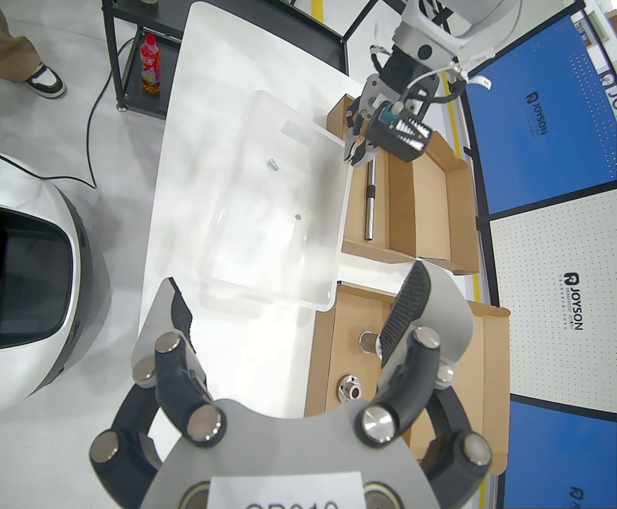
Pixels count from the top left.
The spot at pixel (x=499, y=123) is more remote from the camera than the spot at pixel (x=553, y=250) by 29.0 cm.
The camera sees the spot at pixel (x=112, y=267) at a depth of 80.4 cm.
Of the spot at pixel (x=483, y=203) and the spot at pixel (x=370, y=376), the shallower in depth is the spot at pixel (x=370, y=376).
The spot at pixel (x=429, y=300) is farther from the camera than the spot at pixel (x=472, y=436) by 2.1 cm.
